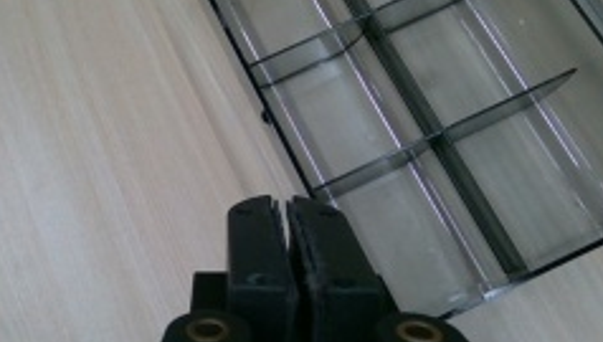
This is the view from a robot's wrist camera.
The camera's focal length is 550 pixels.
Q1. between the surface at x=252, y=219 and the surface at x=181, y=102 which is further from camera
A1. surface at x=181, y=102

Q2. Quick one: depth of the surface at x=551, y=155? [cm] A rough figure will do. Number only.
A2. 25

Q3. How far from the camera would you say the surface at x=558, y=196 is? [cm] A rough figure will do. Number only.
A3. 24

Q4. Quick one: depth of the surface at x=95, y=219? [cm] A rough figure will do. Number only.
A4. 23

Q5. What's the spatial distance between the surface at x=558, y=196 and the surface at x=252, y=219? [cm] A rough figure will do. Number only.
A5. 18

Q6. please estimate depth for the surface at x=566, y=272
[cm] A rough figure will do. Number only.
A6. 24

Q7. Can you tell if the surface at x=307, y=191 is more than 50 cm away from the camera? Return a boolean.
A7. false

